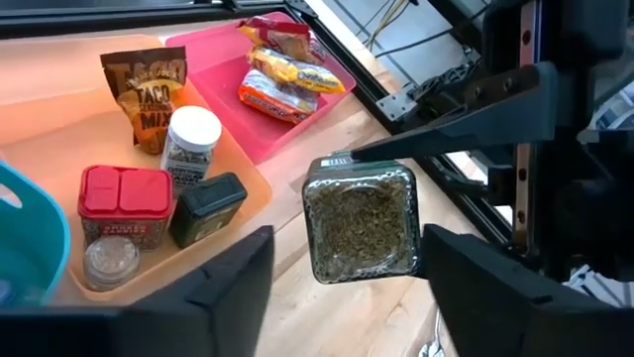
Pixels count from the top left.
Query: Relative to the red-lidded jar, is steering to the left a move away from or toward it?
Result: toward
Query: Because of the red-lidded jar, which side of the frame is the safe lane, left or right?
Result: right
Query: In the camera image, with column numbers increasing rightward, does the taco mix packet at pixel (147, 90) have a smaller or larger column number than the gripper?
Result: smaller
